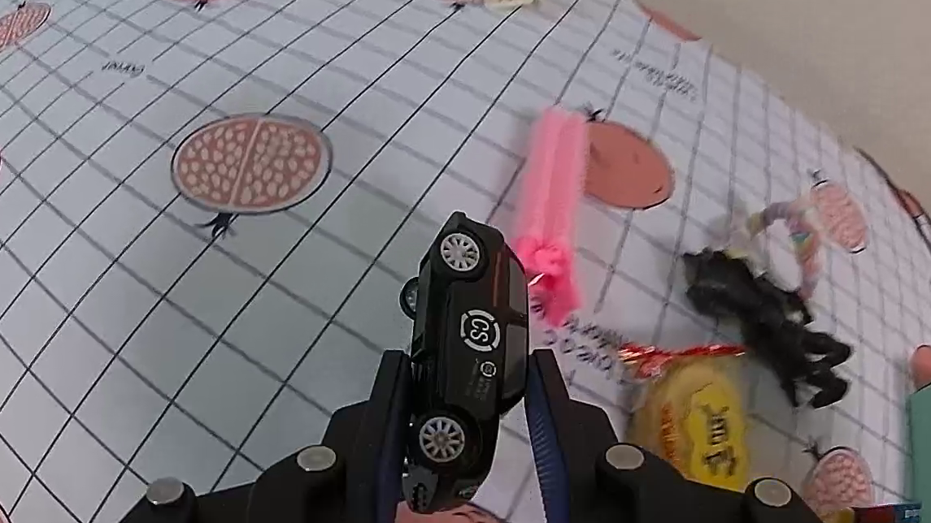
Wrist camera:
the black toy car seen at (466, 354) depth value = 108 mm
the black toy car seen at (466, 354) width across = 27 mm
